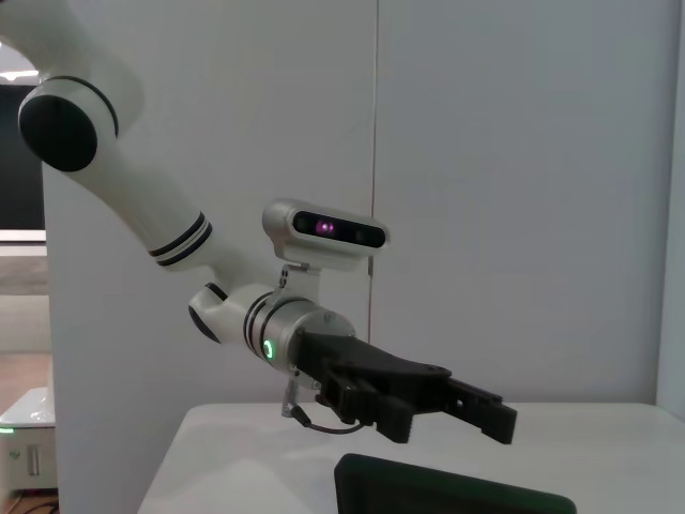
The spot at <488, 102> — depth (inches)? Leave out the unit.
31
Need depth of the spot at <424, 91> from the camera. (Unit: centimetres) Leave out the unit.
78
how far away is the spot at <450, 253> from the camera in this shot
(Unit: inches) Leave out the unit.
32
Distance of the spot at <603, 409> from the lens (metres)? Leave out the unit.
0.84
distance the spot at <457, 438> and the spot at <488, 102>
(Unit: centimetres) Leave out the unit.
40
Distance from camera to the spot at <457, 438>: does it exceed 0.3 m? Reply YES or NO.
YES
